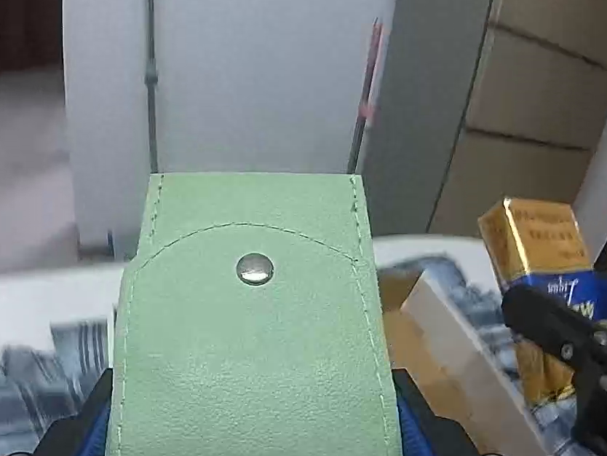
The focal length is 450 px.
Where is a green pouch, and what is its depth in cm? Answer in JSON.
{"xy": [246, 386], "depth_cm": 10.2}
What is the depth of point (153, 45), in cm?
109.5
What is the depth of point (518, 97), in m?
0.860
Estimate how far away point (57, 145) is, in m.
2.260
